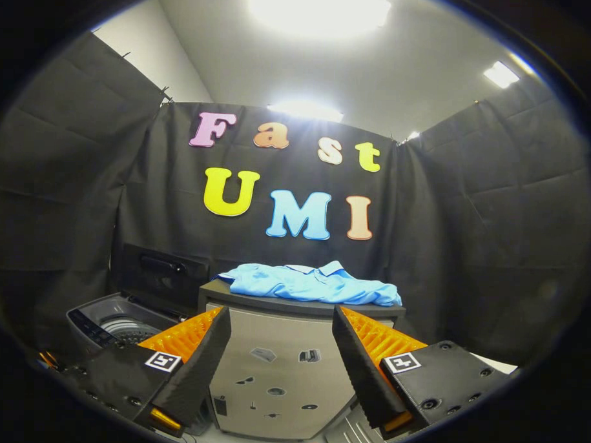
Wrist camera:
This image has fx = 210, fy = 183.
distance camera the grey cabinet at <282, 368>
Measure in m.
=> 0.291m
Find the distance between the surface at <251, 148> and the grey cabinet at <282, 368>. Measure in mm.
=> 1240mm
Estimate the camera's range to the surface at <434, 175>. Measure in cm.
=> 96.0cm
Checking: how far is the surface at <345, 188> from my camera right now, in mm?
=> 1220mm
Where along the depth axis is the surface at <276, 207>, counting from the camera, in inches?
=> 45.8in
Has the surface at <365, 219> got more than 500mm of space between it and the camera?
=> yes
